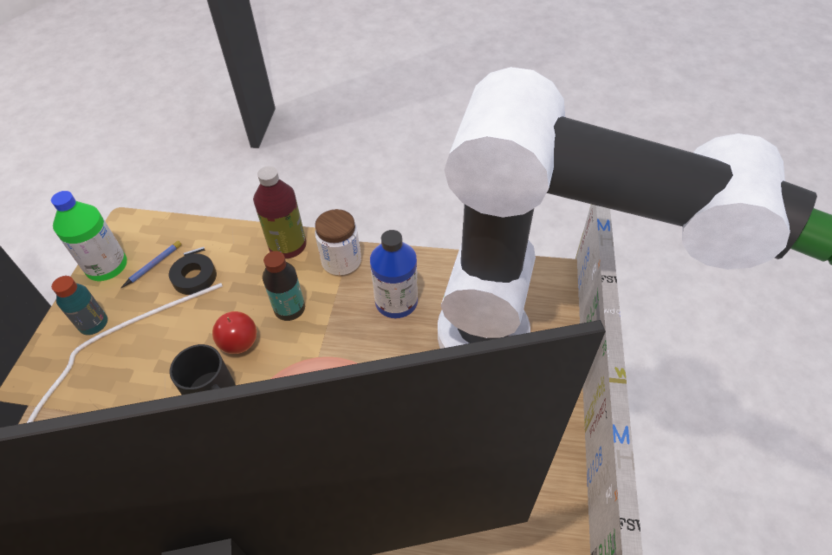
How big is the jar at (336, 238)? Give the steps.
Actual size ≈ 10.6 cm
Endpoints: (331, 210), (344, 274)
Size in the image = √((344 - 331)² + (274 - 210)²) = 65 px
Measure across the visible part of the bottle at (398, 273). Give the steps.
Actual size ≈ 6.4 cm
Endpoints: (372, 274), (416, 273)
Size in the image = √((416 - 372)² + (274 - 273)²) = 44 px
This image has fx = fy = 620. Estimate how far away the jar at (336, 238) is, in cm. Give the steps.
Depth = focal length · actual size / size in the image = 620 · 10.6 / 65 = 101.1 cm
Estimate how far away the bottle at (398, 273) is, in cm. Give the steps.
Depth = focal length · actual size / size in the image = 620 · 6.4 / 44 = 90.2 cm
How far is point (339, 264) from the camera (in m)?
0.992
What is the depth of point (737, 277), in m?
2.086
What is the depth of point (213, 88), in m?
2.798
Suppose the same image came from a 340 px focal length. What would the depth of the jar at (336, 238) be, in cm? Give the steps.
Depth = focal length · actual size / size in the image = 340 · 10.6 / 65 = 55.4 cm
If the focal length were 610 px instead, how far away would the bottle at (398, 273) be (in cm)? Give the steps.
Depth = focal length · actual size / size in the image = 610 · 6.4 / 44 = 88.7 cm
